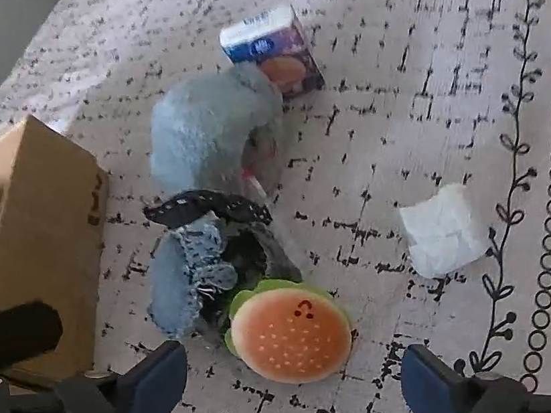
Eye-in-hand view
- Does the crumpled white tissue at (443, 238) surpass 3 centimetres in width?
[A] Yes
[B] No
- A
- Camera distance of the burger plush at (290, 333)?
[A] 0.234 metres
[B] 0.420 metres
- A
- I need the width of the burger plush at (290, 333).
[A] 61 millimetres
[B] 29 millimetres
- A
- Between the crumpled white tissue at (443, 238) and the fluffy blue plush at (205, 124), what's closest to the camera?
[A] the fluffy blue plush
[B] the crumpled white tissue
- B
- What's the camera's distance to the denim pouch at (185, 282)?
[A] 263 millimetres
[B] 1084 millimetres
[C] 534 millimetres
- A
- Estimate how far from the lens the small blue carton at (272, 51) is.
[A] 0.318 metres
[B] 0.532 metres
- A
